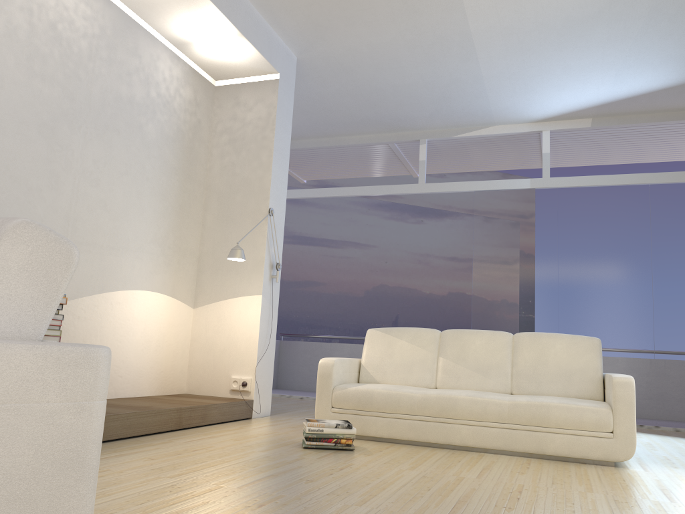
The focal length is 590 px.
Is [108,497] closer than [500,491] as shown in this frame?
Yes

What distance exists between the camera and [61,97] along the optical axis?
4.11 m

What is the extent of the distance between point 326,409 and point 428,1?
3456 millimetres

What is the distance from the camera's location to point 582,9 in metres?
5.00

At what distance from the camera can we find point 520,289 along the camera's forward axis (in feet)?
23.4

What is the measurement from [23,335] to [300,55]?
17.4ft

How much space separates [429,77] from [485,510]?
4949mm

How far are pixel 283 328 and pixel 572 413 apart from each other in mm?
8521

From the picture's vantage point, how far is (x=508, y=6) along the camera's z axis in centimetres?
502

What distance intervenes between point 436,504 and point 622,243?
17.5 ft

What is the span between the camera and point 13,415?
1084 mm

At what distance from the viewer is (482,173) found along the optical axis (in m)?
14.6

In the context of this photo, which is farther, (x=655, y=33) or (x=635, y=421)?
(x=655, y=33)

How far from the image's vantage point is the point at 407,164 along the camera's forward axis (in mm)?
8950

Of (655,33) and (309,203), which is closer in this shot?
(655,33)

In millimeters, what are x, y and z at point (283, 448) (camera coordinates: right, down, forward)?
(-363, 1188, 3677)

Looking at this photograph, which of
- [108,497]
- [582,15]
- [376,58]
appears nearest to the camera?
[108,497]

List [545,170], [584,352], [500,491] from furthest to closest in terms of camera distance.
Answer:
[545,170]
[584,352]
[500,491]

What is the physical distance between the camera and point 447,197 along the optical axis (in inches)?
556

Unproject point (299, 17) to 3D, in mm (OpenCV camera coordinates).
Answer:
(-390, -2168, 5362)

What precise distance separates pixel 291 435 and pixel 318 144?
4975 mm

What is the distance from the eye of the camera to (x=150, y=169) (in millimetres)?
5001

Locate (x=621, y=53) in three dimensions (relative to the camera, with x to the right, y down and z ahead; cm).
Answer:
(266, -194, 566)
